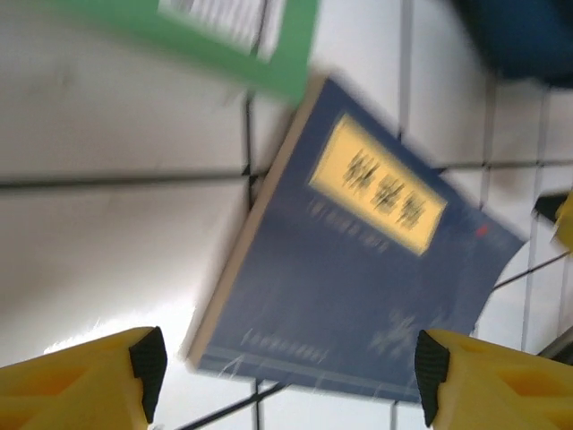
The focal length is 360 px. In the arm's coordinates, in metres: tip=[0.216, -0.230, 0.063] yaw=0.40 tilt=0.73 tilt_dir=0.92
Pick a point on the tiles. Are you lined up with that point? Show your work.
Tiles: at (300, 408)
Going straight down, the gripper lands at: (201, 290)
Offset right in the picture ≈ 0.050 m
Offset up in the picture ≈ -0.072 m
Picture right, in the arm's axes = (cos(yaw), sin(yaw)) = (cos(0.40), sin(0.40)) = (0.921, 0.389)
Picture up, in the arm's axes = (-sin(yaw), cos(yaw)) = (-0.389, 0.921)
Move = offset right · picture right + offset up · picture up = 0.050 · (0.921, 0.389) + (-0.072) · (-0.389, 0.921) = (0.074, -0.047) m
Goal = tip + move = (0.216, -0.230) + (0.074, -0.047) = (0.290, -0.277) m
Distance to move = √(0.074² + (-0.047)²) = 0.088 m
Lined up (within 0.02 m)? 0.088 ≥ 0.02, so no
